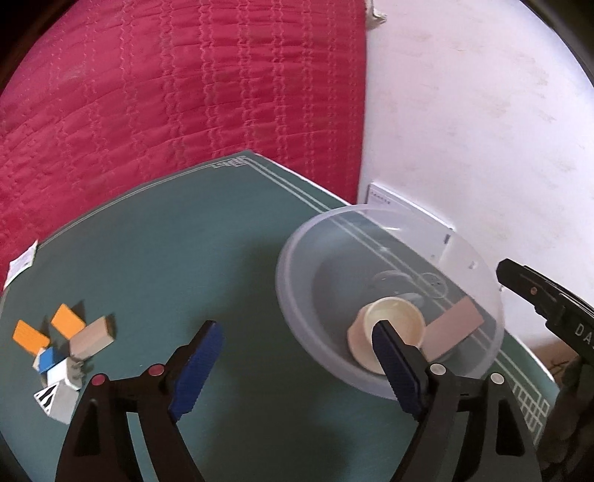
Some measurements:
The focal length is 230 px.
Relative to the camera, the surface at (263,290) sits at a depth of 21.9 cm.
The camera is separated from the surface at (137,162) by 42.4 cm.
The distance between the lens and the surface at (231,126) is 52.1 cm.
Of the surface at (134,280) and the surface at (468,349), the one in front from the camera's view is the surface at (468,349).
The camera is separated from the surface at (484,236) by 56.5 cm.
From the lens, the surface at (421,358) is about 7.5 cm away.
